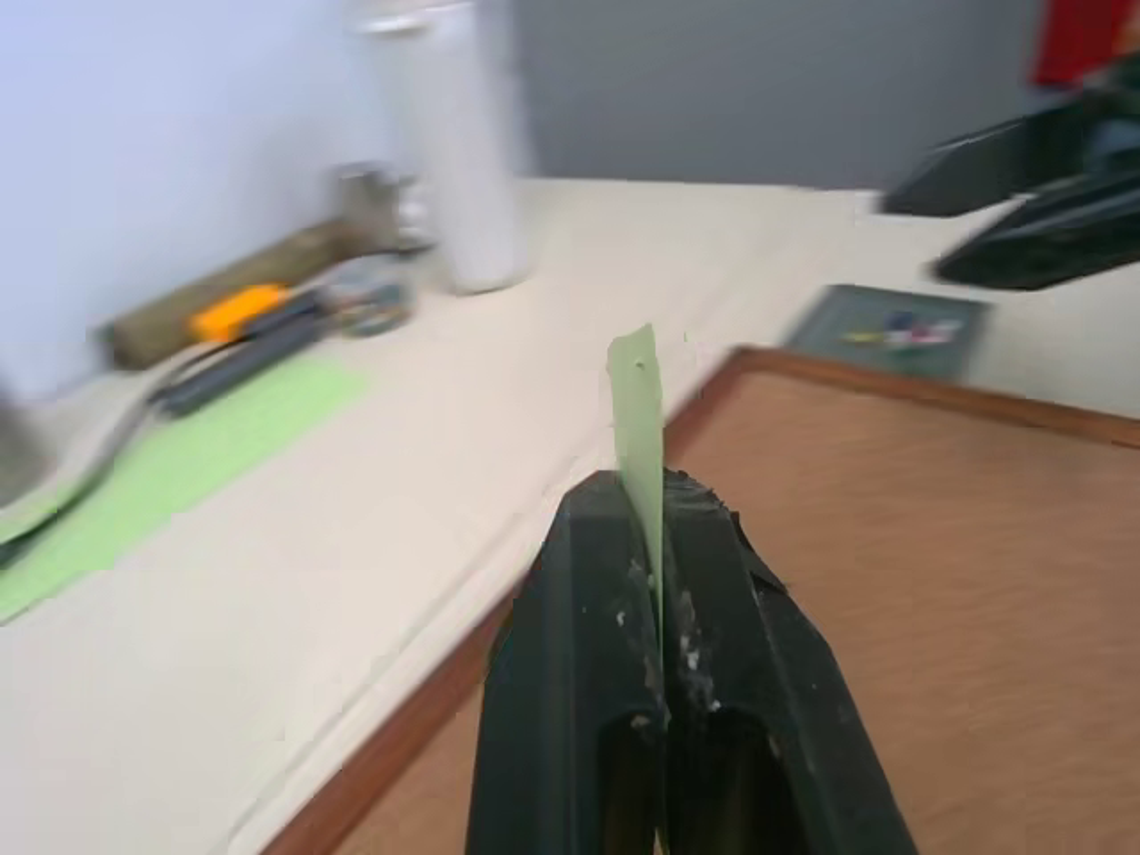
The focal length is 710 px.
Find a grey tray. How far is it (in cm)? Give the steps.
Pixel: (891, 330)
Opposite edges: (804, 317), (975, 343)
Apparent span = √((975 - 804)² + (343 - 317)²) = 173 px
Real span ≈ 9.3 cm
Depth = focal length · real span / apparent span = 710 · 9.3 / 173 = 38.2 cm
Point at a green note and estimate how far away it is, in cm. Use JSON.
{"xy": [633, 419], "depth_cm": 9.0}
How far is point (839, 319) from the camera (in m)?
0.416
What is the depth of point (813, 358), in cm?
37.5
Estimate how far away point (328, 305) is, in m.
0.508
